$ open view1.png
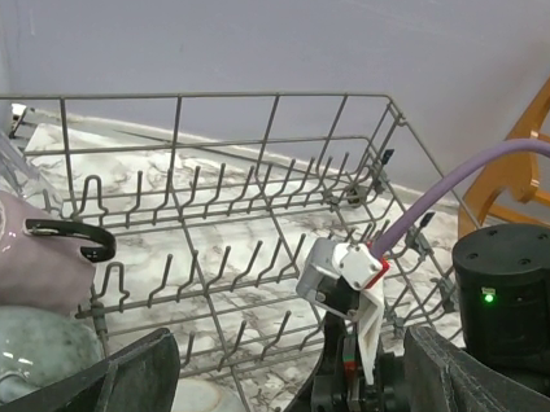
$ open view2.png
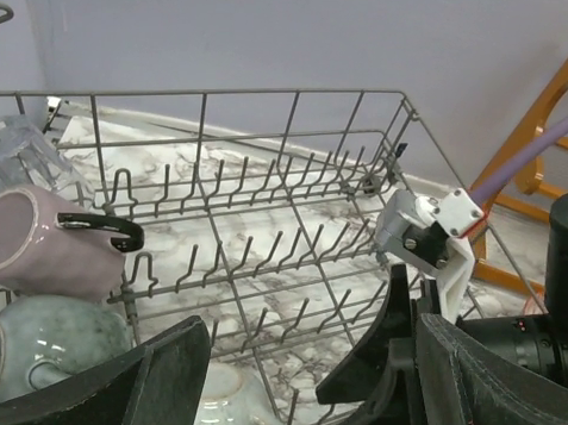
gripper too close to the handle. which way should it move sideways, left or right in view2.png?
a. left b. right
b. right
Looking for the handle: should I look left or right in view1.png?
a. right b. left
b. left
